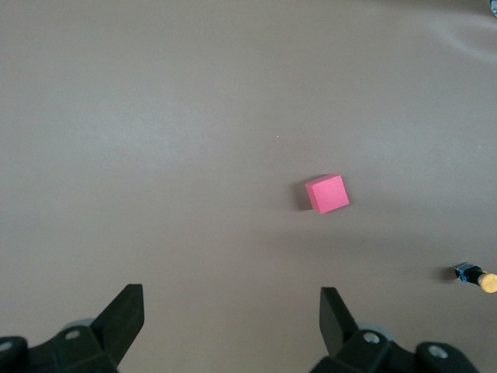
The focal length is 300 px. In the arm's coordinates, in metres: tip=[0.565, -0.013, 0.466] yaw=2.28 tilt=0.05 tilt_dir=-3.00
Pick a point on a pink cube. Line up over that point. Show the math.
Pink cube: at (327, 192)
Where the gripper would land: (241, 208)
Offset right in the image ≈ 0.167 m
Offset up in the image ≈ 0.035 m
Image right, in the arm's axes = (cos(yaw), sin(yaw)) = (cos(2.28), sin(2.28)) = (-0.651, 0.759)
Image up, in the arm's axes = (-sin(yaw), cos(yaw)) = (-0.759, -0.651)
Move = offset right · image right + offset up · image up = 0.167 · (-0.651, 0.759) + 0.035 · (-0.759, -0.651) = (-0.135, 0.104) m
Goal = tip + move = (0.565, -0.013) + (-0.135, 0.104) = (0.430, 0.091) m
Distance to move = √((-0.135)² + 0.104²) = 0.170 m
Lined up before moving (within 0.02 m)? 0.170 ≥ 0.02, so no
